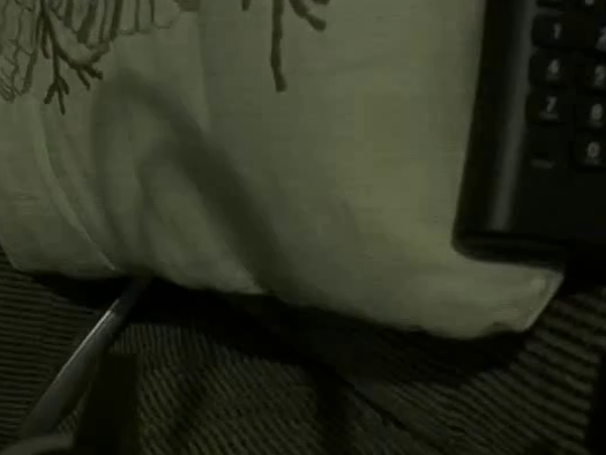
> Depth check: which is nearer the camera, the point at x=401, y=420 or the point at x=535, y=155?
The point at x=535, y=155 is closer to the camera.
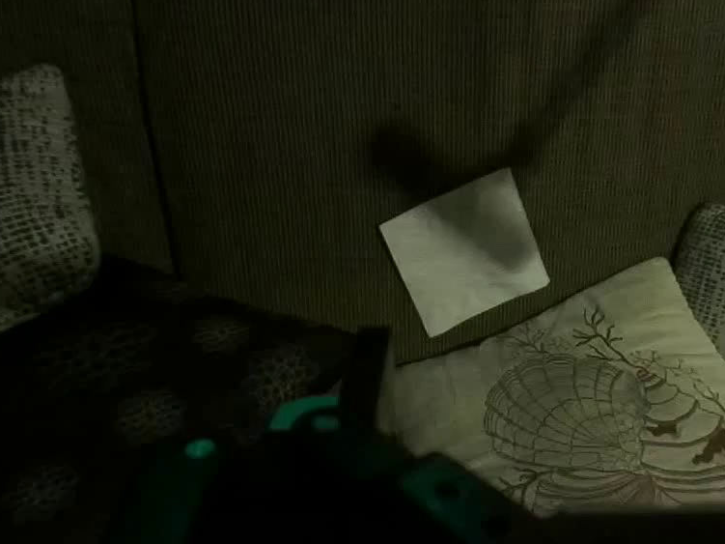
> Depth check: which is nearer the camera, the point at x=40, y=468 or the point at x=479, y=431?
The point at x=40, y=468 is closer to the camera.
